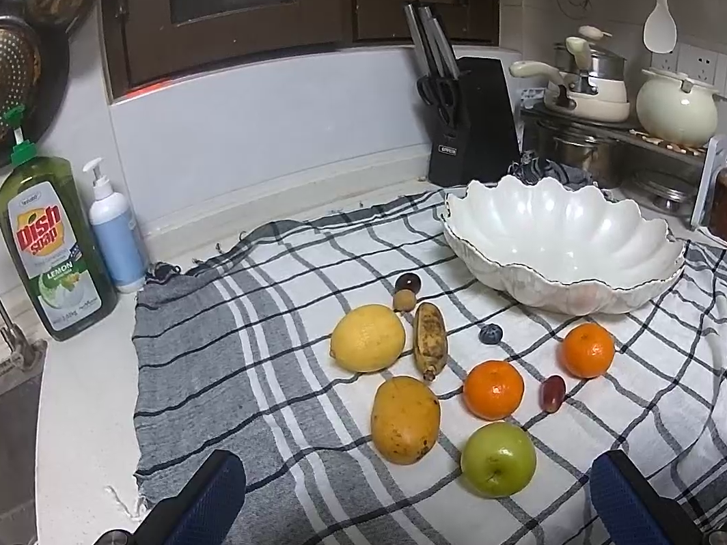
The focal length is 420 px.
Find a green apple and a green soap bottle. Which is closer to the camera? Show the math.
Green apple: at (499, 453), depth ≈ 24.3 cm
Green soap bottle: at (59, 287), depth ≈ 36.3 cm
Comparison: 24.3 < 36.3
Closer: green apple
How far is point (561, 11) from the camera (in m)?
0.67
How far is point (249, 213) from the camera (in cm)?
58.7
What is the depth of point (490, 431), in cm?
25.4
